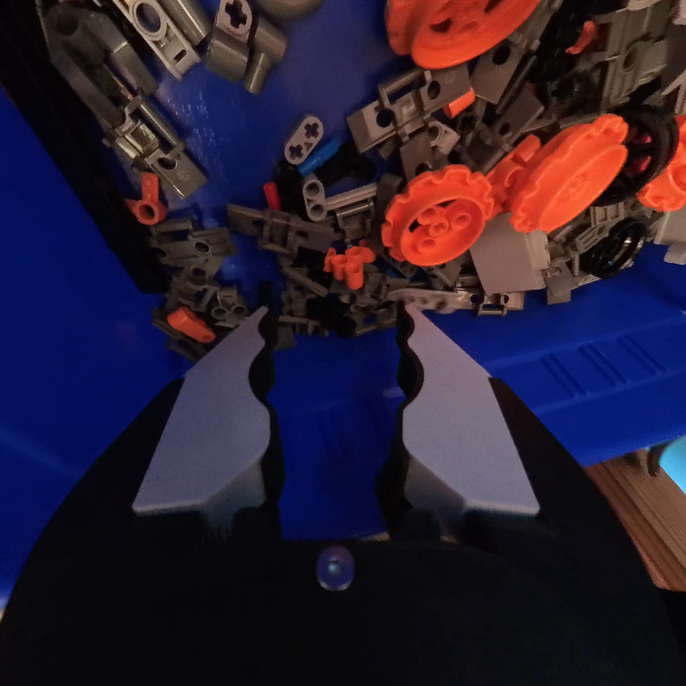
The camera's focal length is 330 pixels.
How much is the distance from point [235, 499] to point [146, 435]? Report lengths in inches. 1.1
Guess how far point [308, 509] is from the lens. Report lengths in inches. 5.0
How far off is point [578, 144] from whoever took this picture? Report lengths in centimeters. 10.1
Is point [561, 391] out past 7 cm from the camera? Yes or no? yes
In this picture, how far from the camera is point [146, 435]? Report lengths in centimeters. 7.4
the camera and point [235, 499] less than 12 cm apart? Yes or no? yes
